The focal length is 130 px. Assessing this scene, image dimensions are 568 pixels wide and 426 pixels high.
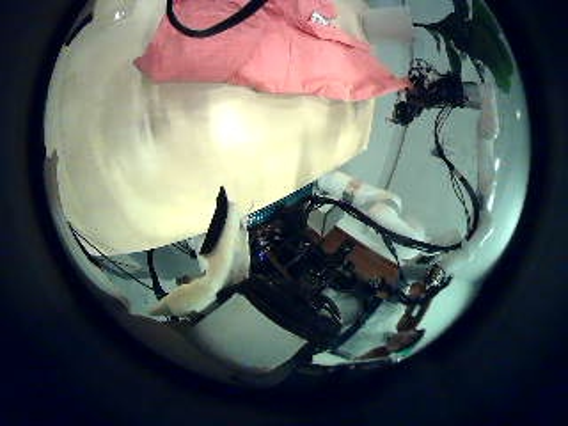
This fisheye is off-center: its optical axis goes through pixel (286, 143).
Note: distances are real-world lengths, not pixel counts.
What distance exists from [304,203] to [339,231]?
52.95 inches

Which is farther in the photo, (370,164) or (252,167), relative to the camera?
(370,164)

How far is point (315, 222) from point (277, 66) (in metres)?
1.46

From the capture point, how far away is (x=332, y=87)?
296 millimetres

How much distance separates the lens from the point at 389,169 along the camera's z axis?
97.5 cm

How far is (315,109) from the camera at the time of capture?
334mm

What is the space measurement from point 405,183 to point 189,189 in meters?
1.40

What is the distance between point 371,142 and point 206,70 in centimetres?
125.5

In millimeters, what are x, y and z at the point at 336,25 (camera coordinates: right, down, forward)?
(149, -350, 297)

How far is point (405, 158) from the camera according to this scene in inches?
33.48

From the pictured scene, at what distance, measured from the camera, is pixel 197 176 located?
200 mm

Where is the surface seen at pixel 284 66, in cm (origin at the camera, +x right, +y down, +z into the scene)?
(-0.2, -13.2, 21.0)

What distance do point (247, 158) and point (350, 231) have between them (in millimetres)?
1770

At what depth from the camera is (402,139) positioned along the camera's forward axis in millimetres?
849

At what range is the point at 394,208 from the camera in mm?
300

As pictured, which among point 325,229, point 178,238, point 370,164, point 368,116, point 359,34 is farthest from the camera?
point 325,229

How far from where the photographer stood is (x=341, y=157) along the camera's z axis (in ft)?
1.68

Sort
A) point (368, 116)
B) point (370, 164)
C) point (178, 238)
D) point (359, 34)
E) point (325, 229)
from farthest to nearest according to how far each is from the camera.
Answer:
point (325, 229), point (370, 164), point (368, 116), point (359, 34), point (178, 238)

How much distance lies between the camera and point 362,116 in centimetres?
54.6

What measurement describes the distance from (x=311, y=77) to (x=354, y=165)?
3.988 feet

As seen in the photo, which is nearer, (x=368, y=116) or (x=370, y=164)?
(x=368, y=116)

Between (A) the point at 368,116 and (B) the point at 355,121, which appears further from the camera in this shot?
(A) the point at 368,116

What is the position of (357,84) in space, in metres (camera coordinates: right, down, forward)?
(0.205, -0.171, 0.337)
